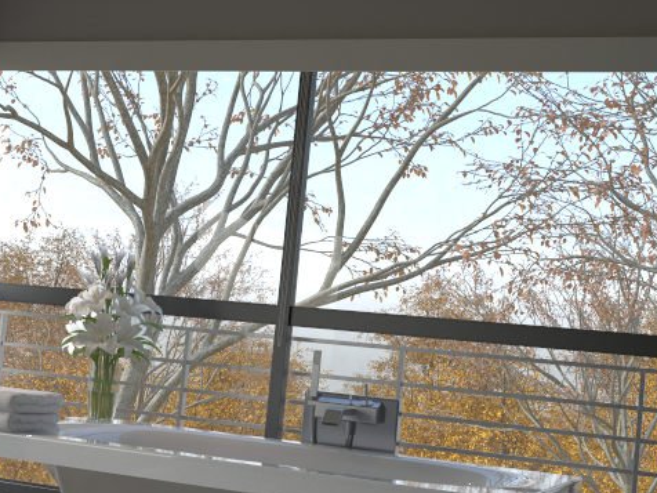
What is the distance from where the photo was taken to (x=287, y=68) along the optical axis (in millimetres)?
5776

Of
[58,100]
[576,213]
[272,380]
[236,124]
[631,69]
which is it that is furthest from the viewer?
[58,100]

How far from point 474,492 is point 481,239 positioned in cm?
376

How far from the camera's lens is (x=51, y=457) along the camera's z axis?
12.5ft

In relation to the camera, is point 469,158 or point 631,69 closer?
point 631,69

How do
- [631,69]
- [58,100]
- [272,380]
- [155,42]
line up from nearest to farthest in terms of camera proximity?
[631,69], [272,380], [155,42], [58,100]

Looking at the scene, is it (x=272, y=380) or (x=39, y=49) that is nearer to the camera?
(x=272, y=380)

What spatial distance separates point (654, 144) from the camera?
7.14 m

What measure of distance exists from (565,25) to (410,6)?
71cm

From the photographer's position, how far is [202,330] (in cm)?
940

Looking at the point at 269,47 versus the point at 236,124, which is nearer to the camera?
the point at 269,47

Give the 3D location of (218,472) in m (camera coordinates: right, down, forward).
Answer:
(-0.33, 0.68, 3.63)

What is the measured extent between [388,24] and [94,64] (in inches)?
59.9

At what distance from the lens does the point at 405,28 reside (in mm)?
5630

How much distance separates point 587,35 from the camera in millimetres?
5367

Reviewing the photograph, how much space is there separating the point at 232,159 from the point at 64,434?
1550cm

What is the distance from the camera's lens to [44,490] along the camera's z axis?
5.95 metres

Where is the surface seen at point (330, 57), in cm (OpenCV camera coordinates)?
(1, -88, 571)

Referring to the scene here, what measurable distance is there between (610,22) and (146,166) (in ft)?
40.4

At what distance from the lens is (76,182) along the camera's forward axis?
8.42 metres

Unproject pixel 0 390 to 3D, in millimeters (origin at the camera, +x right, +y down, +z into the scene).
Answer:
(-1071, 469, 3935)

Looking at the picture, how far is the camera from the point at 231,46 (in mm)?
5883

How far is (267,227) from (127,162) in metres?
1.23
